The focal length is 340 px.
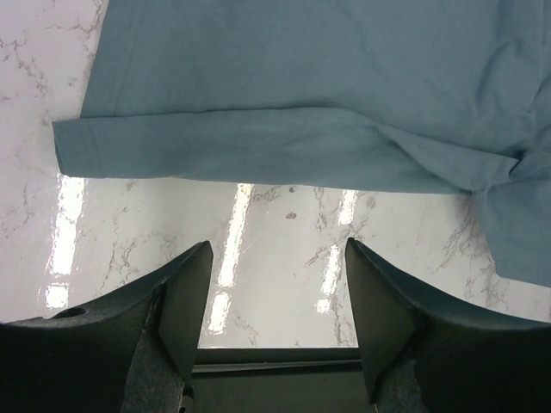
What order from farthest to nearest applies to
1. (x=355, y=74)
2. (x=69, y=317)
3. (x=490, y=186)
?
(x=490, y=186)
(x=355, y=74)
(x=69, y=317)

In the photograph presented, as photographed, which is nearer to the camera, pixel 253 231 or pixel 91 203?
pixel 91 203

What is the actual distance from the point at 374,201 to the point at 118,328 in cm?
32.5

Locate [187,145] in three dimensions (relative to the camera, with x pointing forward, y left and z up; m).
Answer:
(0.275, 0.076, 0.051)

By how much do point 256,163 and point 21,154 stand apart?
174 millimetres

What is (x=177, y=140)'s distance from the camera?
0.27 m

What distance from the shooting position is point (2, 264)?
0.795 feet

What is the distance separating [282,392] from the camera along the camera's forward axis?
0.36 metres

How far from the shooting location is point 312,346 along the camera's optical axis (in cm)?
36.6

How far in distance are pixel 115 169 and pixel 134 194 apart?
25 mm

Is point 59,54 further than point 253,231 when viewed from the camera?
No

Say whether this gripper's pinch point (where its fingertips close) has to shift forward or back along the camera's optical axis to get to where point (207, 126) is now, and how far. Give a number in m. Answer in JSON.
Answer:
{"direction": "forward", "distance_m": 0.130}

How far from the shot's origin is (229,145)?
0.948ft

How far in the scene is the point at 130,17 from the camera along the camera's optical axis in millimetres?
245

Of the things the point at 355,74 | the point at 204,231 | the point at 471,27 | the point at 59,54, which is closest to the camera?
the point at 59,54

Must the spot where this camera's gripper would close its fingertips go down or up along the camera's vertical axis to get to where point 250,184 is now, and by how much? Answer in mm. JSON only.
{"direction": "up", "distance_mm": 39}

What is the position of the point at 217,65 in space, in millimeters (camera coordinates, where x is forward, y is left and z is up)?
(274, 51, 116)

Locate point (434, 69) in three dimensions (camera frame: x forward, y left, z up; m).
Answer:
(0.358, -0.165, 0.149)

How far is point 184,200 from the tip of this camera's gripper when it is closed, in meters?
0.16

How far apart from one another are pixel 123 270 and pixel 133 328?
0.23m

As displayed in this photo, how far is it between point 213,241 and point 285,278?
0.274 feet

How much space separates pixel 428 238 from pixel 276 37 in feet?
0.92

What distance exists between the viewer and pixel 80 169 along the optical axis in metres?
0.24

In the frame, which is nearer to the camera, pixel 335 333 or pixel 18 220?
pixel 18 220

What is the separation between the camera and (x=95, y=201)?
25.9 centimetres

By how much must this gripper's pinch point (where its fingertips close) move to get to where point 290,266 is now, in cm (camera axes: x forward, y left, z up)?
(18.7, -1.2, -4.0)

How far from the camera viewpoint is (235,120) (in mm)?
287
